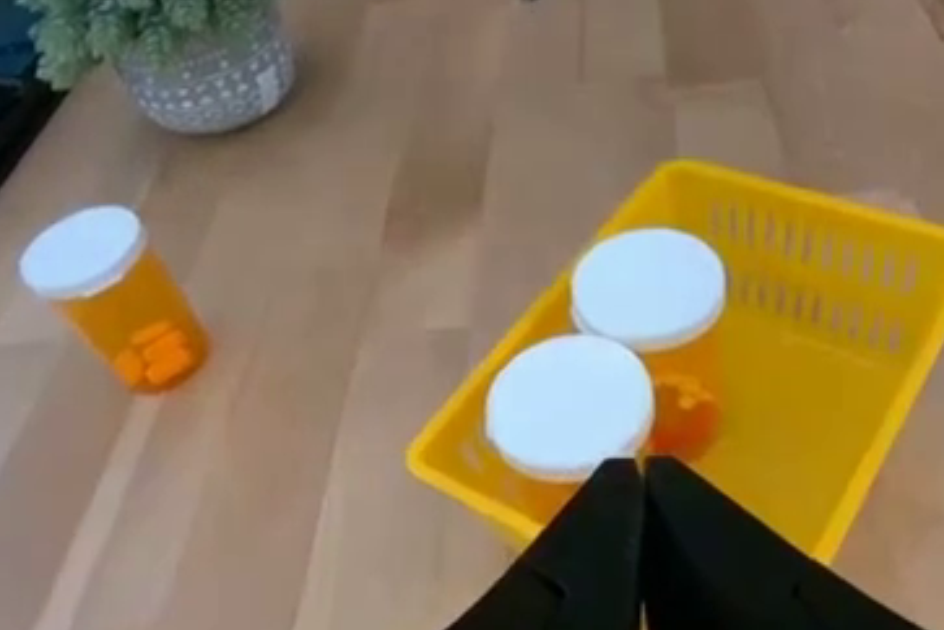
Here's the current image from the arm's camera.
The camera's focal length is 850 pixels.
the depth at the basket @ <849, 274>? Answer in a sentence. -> The basket @ <849, 274> is at a depth of 28.1 cm.
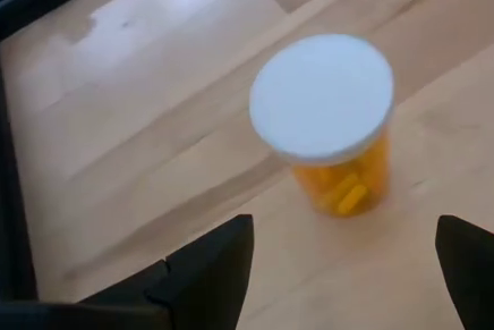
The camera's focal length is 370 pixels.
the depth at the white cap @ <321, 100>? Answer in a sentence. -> The white cap @ <321, 100> is at a depth of 10.8 cm.
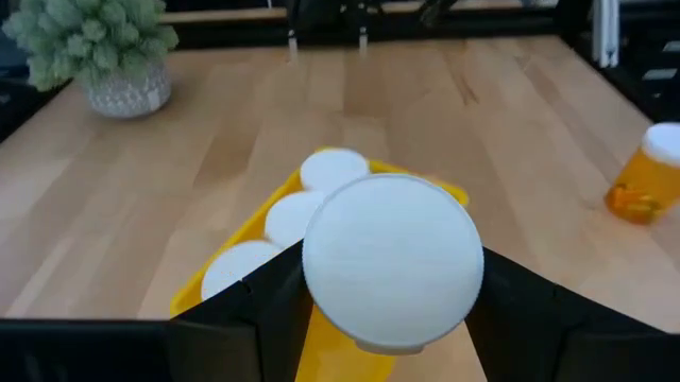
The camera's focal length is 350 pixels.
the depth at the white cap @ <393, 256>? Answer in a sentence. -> The white cap @ <393, 256> is at a depth of 8.2 cm.
